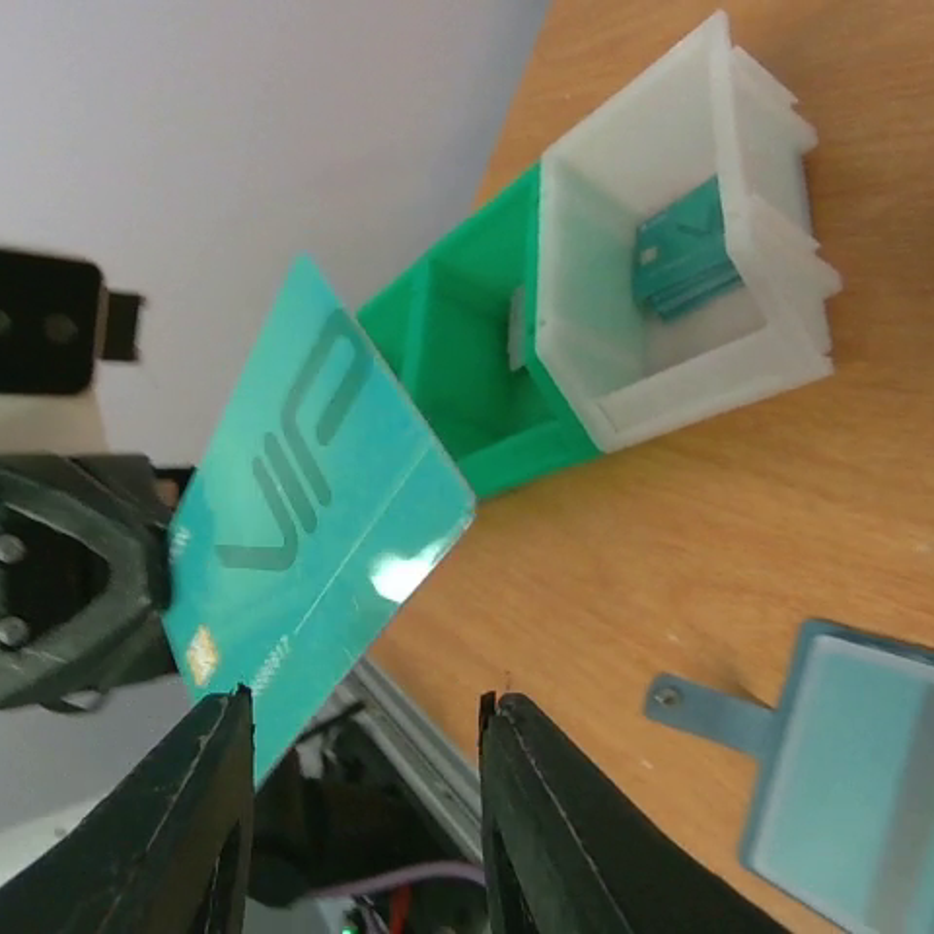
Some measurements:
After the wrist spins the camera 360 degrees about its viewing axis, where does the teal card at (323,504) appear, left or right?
Left.

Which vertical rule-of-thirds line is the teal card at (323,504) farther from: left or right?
Right.

